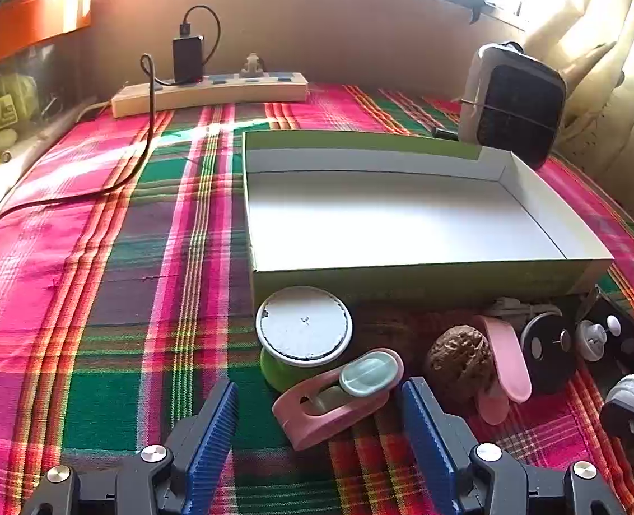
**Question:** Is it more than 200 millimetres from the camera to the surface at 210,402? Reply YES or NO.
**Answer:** NO.

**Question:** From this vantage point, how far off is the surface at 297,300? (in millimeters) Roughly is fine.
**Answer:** 126 millimetres.

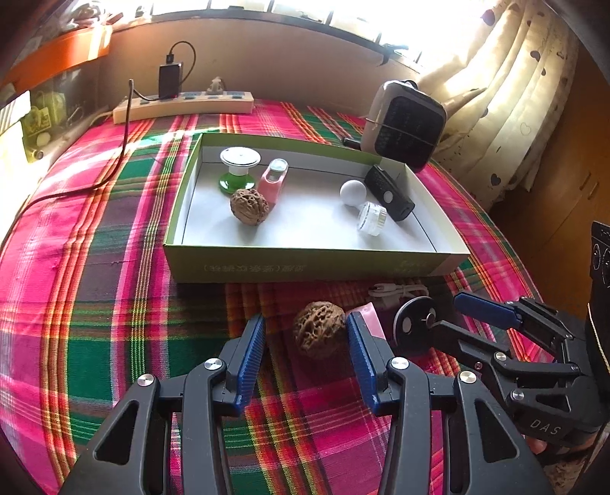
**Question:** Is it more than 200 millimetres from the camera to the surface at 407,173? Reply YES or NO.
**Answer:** YES.

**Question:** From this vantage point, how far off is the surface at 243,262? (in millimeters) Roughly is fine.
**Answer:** 126 millimetres.

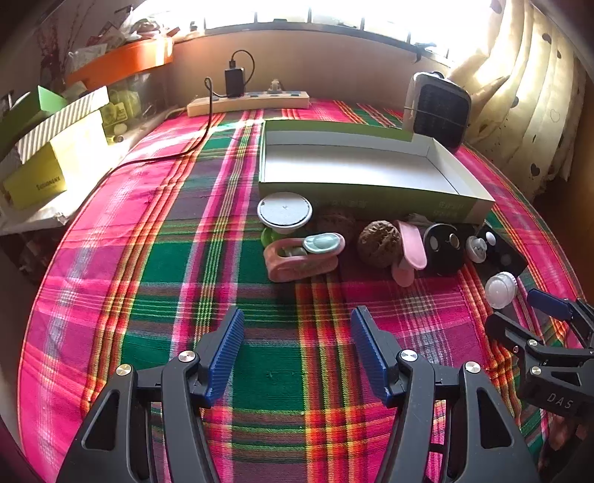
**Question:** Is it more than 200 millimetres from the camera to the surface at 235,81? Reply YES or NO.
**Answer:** YES.

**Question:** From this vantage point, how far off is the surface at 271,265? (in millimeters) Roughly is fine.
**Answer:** 132 millimetres.

